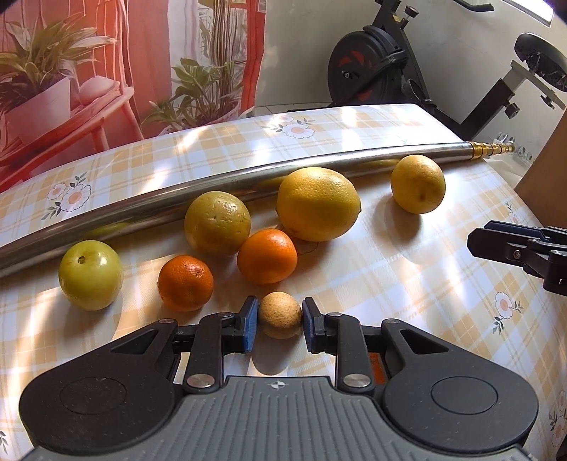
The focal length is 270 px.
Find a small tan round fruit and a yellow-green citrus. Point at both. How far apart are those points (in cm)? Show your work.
Small tan round fruit: at (280, 319), depth ≈ 13.8 cm
Yellow-green citrus: at (217, 222), depth ≈ 16.0 cm
Gap across the image ≈ 6.6 cm
Depth gap = 16.0 - 13.8 = 2.2 cm
Total distance = √(gap across the image² + depth gap²) = √(6.6² + 2.2²) = 7.0 cm
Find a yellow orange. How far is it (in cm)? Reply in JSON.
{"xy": [418, 183], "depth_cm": 20.3}
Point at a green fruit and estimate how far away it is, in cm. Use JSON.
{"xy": [90, 275], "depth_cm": 13.0}
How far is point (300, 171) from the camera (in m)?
0.182
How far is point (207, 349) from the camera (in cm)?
7.6
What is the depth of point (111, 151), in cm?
26.4
